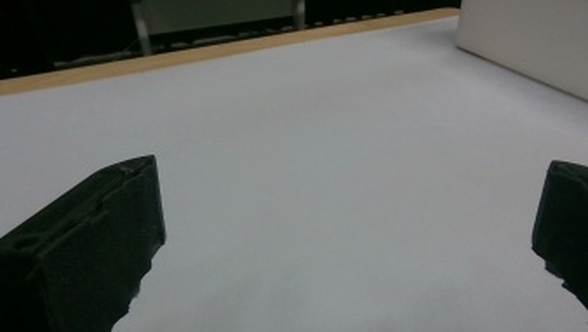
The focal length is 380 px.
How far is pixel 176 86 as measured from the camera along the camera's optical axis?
15.15 inches

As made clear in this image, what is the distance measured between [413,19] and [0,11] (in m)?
1.533

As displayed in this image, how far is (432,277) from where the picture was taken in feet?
0.658

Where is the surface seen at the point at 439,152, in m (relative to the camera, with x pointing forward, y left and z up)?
(0.293, -0.115, 0.011)

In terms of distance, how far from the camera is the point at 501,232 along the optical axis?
0.226 meters

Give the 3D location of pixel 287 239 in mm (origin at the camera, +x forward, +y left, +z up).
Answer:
(223, 3, -43)

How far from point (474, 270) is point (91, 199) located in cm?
19.7

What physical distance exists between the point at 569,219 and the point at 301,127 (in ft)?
0.836

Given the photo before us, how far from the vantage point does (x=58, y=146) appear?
298mm

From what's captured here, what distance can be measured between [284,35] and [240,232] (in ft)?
1.376

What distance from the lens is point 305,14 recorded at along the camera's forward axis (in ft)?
6.937

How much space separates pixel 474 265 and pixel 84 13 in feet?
6.496

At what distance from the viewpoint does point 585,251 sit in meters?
0.072

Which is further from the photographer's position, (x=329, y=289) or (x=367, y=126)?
(x=367, y=126)

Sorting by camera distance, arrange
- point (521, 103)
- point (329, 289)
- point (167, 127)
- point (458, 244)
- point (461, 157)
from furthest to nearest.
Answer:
point (521, 103) > point (167, 127) > point (461, 157) > point (458, 244) > point (329, 289)

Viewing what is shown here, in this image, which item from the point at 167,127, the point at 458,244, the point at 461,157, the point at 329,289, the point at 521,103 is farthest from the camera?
the point at 521,103

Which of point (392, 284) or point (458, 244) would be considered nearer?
point (392, 284)

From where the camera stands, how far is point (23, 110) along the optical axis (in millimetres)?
341

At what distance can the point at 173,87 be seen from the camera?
38.0 cm

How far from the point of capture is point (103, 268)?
0.224ft

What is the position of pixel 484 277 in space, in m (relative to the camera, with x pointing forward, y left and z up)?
(0.200, -0.103, -0.060)

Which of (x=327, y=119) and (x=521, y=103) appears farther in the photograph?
(x=521, y=103)

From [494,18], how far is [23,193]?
47.4 centimetres
